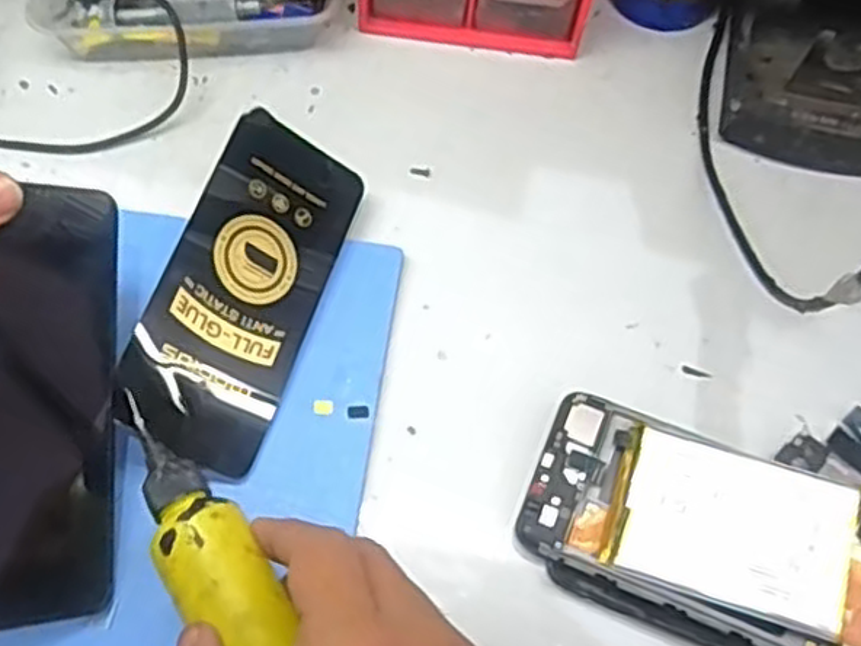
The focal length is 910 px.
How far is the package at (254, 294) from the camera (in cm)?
40.3
